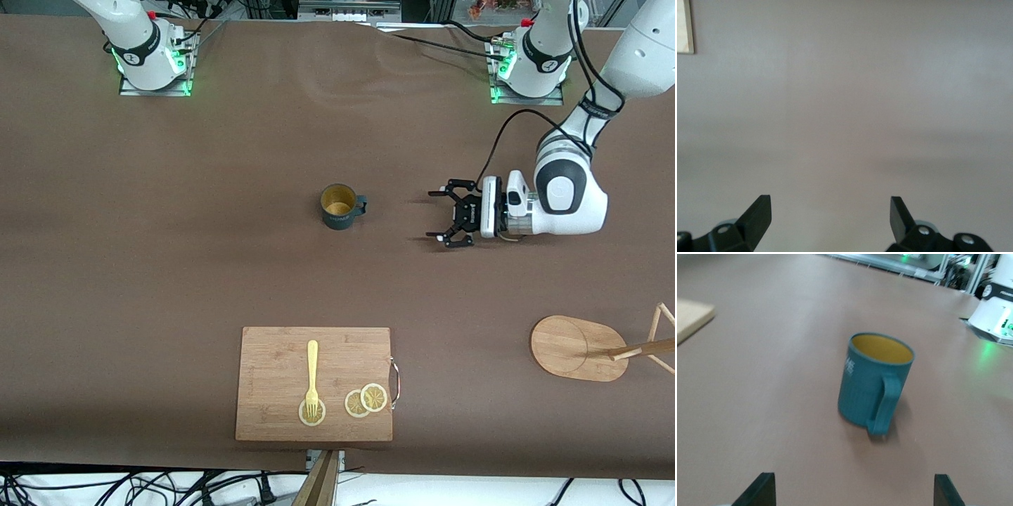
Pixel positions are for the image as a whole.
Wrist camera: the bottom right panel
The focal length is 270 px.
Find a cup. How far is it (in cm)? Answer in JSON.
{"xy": [874, 385], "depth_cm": 29.9}
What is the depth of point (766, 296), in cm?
65.3
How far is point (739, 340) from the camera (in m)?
0.442
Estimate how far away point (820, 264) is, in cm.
116.8
